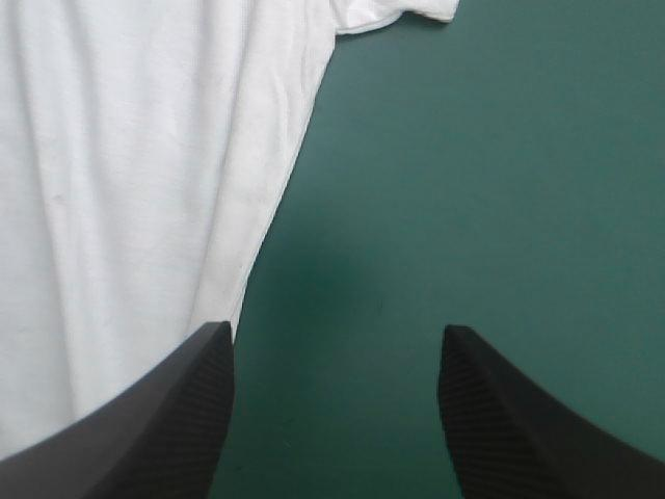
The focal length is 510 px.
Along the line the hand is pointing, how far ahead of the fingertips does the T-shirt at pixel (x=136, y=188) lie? 13.5 centimeters
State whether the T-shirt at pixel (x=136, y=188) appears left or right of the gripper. Left
